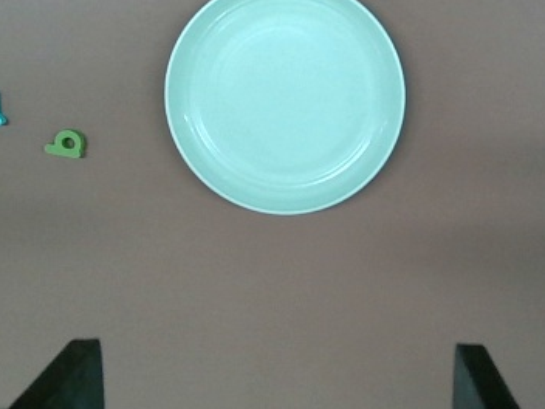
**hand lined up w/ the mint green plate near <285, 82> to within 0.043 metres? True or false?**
False.

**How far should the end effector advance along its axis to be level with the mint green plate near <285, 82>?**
Around 36 centimetres.

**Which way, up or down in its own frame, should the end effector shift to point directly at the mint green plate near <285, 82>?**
Up.

